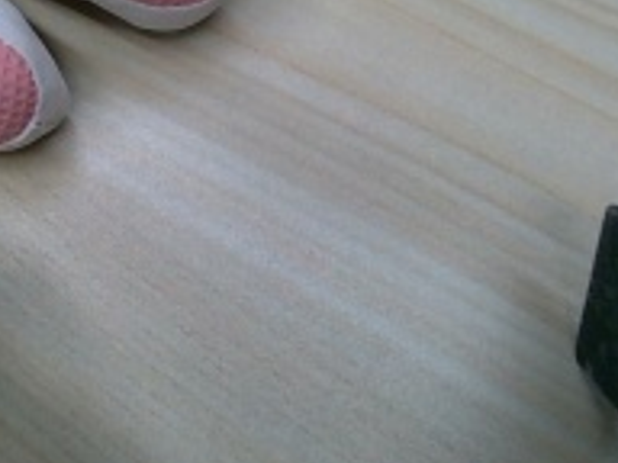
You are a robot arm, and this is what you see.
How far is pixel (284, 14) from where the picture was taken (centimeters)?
12.5 centimeters
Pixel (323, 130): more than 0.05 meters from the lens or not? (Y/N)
Y
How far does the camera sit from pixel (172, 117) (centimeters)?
11.3 centimeters
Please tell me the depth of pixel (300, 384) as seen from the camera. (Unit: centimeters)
10.0 centimeters
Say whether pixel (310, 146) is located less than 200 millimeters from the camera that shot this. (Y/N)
Y
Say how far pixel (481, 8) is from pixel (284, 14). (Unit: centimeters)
3.6 centimeters
